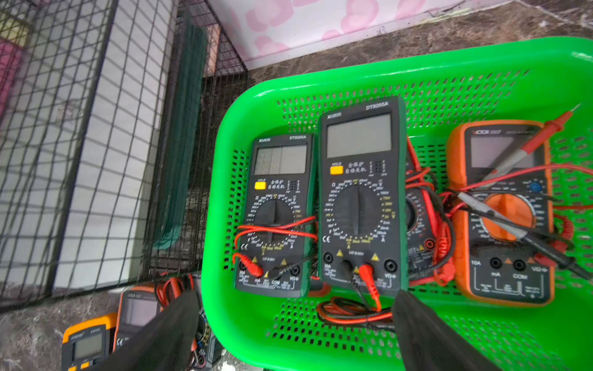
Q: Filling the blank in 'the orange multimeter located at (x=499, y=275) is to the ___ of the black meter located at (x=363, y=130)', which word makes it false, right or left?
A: Left
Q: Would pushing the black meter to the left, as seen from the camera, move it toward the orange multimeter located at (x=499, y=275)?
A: No
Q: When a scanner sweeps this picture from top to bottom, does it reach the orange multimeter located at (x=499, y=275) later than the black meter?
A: Yes
